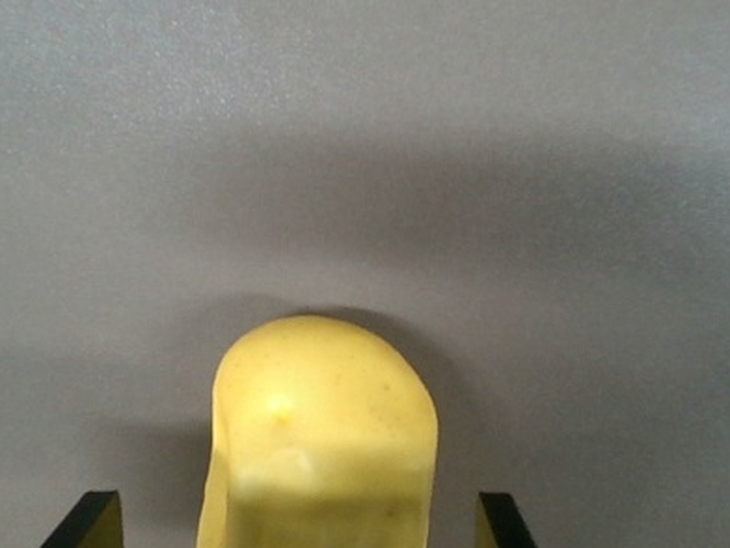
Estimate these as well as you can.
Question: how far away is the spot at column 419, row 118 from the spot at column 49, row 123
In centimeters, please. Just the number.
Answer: 8.4

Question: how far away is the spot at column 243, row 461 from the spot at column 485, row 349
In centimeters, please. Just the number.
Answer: 6.5

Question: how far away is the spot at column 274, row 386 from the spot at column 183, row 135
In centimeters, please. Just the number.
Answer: 6.3

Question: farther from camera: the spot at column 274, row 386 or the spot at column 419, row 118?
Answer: spot at column 419, row 118

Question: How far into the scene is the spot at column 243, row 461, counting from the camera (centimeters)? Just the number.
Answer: 13.8

